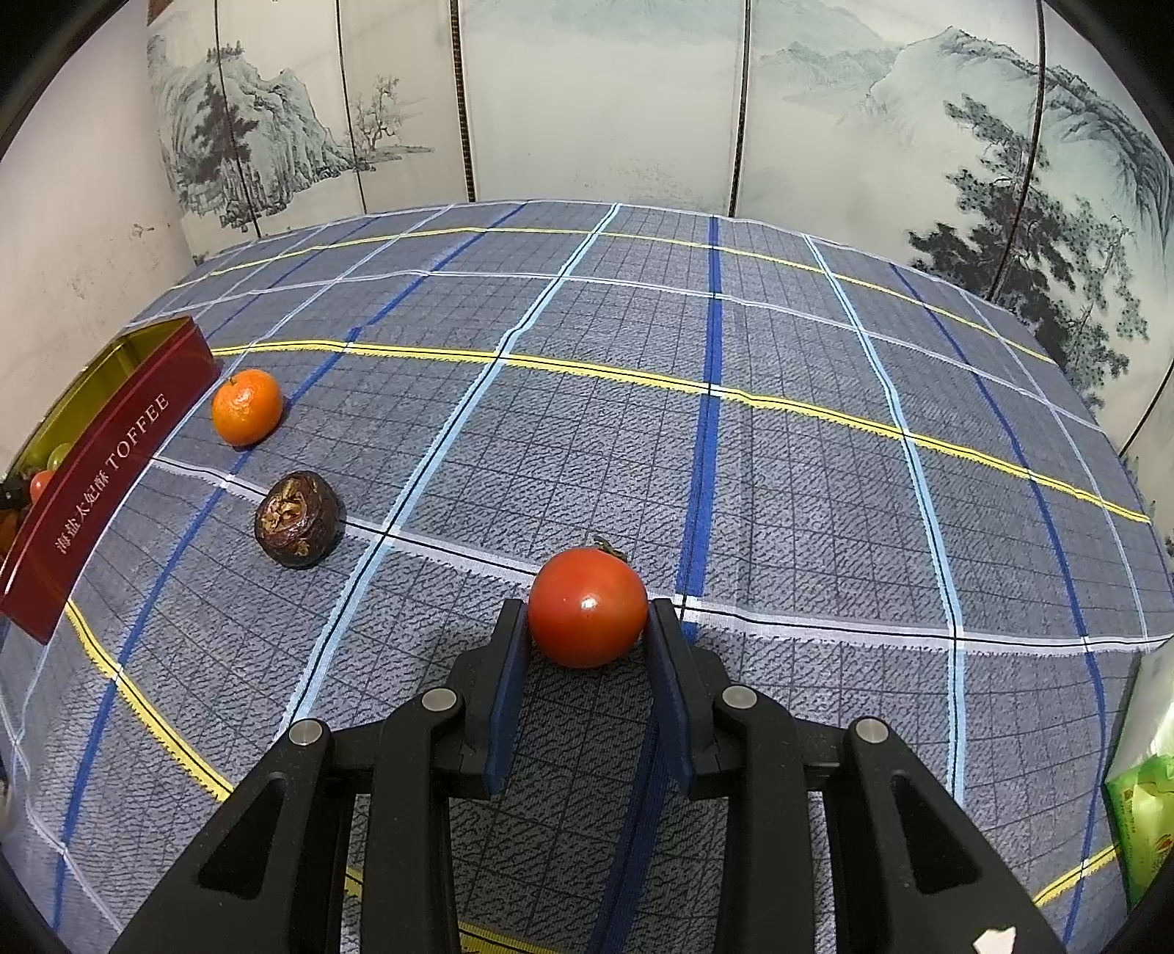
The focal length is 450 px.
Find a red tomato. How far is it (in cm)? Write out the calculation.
Location: (588, 601)
Edges: (559, 663), (613, 555)
Size in pixels = √((613 − 559)² + (663 − 555)²) = 121 px
Real size ≈ 3.0 cm
Depth = focal length × real size / size in pixels = 450 × 3.0 / 121 = 11.2 cm
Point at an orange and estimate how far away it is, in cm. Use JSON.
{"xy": [246, 405], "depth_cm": 16.8}
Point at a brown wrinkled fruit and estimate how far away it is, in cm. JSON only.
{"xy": [295, 525], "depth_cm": 13.1}
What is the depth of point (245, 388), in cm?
16.8
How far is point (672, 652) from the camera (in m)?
0.091
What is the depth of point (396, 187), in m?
0.826
